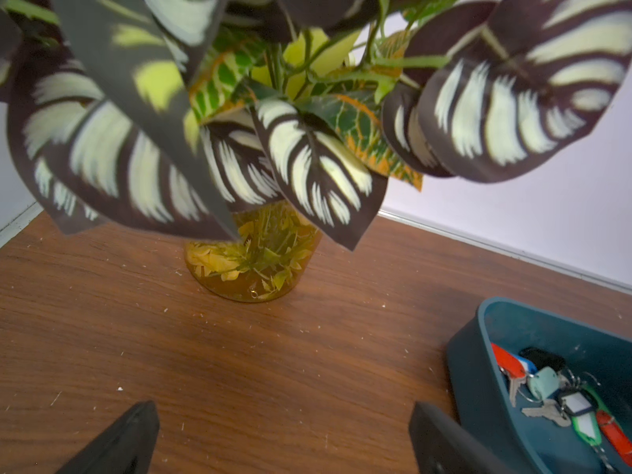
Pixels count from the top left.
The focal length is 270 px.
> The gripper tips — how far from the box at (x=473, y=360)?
Approx. 231 mm.
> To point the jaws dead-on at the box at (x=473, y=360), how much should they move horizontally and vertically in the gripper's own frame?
177 mm to the right / 99 mm down.
